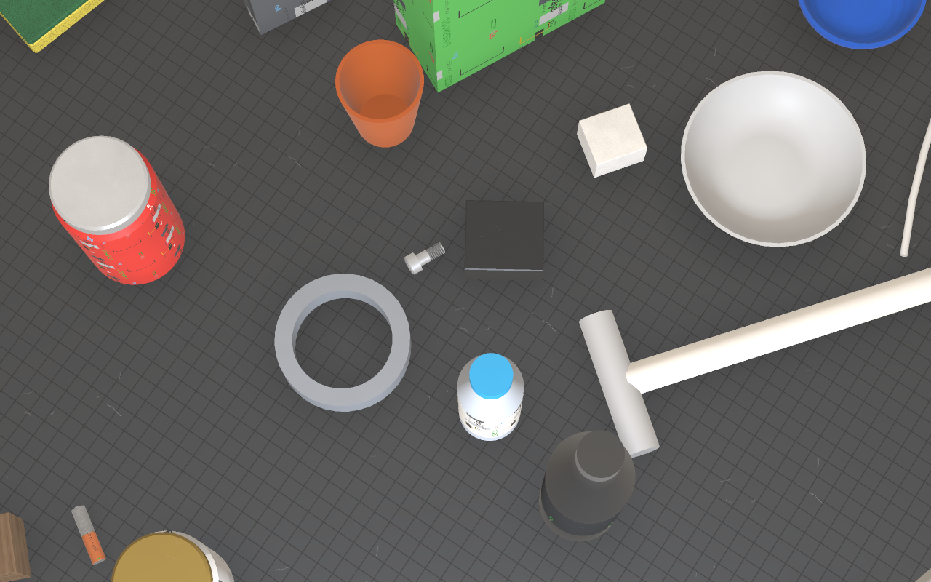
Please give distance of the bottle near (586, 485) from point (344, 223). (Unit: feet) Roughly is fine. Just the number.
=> 1
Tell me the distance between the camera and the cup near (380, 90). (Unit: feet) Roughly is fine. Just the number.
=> 4
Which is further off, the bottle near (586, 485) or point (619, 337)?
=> point (619, 337)
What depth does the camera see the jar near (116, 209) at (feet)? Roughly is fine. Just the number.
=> 4
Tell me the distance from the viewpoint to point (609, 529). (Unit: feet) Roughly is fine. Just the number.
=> 4
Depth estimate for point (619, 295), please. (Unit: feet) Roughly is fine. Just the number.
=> 4
